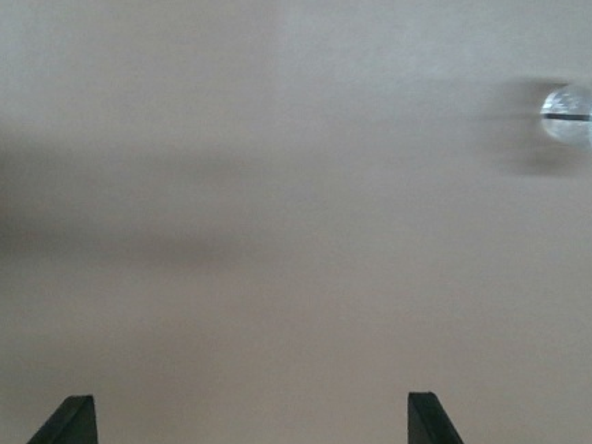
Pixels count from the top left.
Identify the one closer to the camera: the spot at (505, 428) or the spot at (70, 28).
the spot at (70, 28)
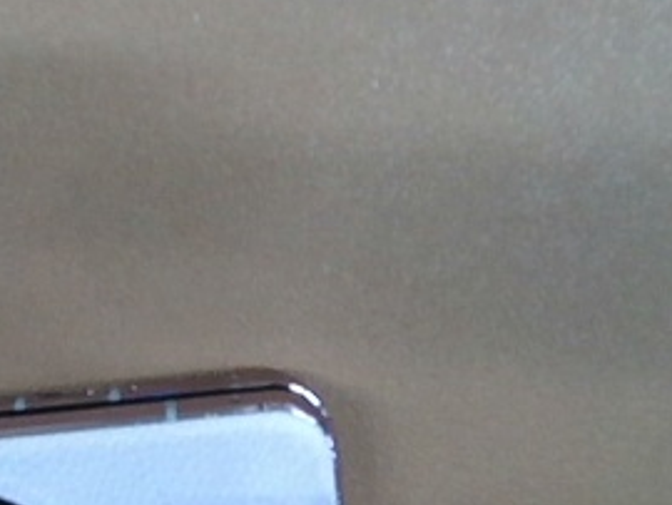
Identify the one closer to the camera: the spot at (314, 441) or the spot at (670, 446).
the spot at (314, 441)
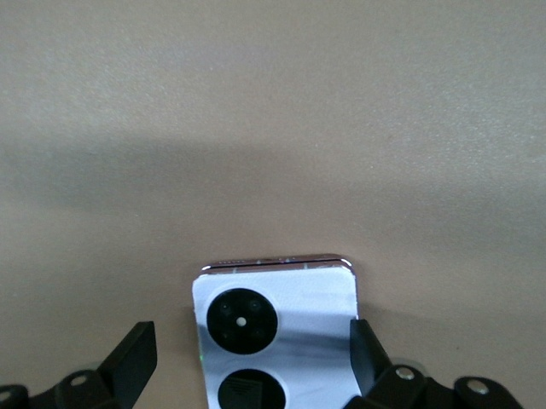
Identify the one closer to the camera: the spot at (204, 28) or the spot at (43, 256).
the spot at (204, 28)
